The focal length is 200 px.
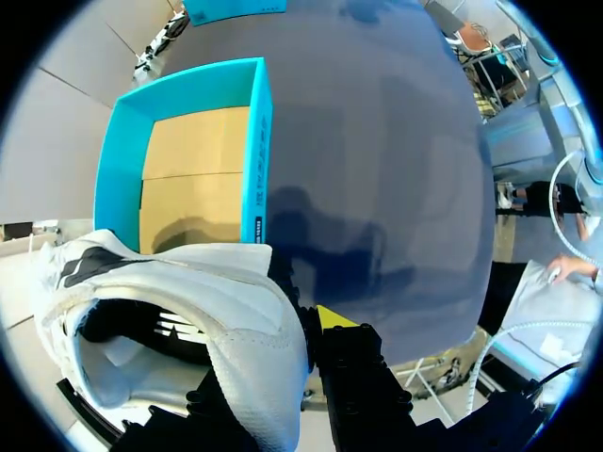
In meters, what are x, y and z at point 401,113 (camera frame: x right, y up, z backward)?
(0.230, 0.265, -0.351)

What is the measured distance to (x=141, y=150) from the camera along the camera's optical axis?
1.011 feet

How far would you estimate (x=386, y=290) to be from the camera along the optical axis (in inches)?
14.73

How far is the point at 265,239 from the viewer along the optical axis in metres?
0.355

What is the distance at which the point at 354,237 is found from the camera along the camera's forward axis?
1.193ft

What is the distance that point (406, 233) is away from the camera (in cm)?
36.8

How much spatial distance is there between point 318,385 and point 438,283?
138.1cm

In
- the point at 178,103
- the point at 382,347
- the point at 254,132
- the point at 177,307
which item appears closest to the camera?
the point at 177,307

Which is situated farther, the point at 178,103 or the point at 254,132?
the point at 178,103

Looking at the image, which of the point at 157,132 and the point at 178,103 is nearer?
the point at 178,103

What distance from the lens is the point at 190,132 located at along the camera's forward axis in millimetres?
332

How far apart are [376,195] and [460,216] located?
0.248m

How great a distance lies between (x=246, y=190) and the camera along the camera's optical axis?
0.211m

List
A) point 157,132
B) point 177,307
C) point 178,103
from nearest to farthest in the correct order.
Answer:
point 177,307, point 178,103, point 157,132

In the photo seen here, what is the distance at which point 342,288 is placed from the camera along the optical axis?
1.211ft

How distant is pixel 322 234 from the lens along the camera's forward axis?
0.361 m

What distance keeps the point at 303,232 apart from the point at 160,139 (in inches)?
14.82

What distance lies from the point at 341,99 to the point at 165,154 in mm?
390

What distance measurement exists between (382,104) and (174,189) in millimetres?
473

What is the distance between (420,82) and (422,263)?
47.1 centimetres

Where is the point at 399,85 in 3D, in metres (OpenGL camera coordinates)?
(0.245, 0.357, -0.346)

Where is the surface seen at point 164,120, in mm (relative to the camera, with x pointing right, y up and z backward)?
(-310, 253, -325)
